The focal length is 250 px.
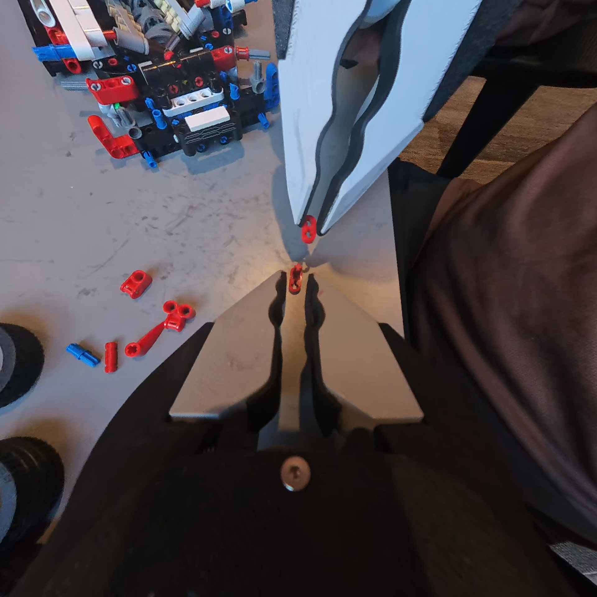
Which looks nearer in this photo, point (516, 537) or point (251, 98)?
point (516, 537)

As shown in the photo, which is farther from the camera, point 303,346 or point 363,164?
point 303,346

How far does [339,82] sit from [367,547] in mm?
264

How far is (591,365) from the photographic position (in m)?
0.126

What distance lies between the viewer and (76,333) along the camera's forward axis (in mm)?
135

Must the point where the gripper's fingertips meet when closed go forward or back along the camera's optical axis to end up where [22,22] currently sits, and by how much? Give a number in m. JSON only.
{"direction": "forward", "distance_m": 0.025}

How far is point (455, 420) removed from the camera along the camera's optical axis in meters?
0.063

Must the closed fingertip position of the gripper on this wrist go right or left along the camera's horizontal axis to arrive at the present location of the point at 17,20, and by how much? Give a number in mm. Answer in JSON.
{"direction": "left", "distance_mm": 198}

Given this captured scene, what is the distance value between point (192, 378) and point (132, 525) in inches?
1.34

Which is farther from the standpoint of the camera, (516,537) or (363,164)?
(363,164)

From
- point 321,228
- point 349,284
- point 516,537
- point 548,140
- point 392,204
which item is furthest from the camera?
point 548,140

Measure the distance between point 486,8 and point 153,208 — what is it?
178 millimetres

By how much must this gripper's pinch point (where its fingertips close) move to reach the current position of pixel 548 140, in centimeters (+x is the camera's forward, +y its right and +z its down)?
(99.8, 114.9, -71.0)

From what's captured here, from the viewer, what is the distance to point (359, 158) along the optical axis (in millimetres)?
110

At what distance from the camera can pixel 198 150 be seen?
0.545 feet

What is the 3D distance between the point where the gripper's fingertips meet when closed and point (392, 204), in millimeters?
188

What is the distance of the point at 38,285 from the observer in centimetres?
13.8

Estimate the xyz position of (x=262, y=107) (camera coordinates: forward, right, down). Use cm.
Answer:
(17.2, -2.4, -13.2)

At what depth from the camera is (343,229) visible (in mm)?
168

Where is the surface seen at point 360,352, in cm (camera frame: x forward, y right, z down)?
(8.3, 2.0, 1.8)

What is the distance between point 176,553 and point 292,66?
0.462ft

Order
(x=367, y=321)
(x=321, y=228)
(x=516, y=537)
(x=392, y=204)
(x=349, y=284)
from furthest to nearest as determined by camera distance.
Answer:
(x=392, y=204), (x=349, y=284), (x=321, y=228), (x=367, y=321), (x=516, y=537)

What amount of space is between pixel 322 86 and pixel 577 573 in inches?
17.07

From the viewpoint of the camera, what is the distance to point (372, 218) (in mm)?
173

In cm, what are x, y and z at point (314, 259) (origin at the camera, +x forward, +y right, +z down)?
(16.1, 1.0, -2.5)

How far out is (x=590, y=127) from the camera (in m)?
0.167

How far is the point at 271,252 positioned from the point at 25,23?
0.795 feet
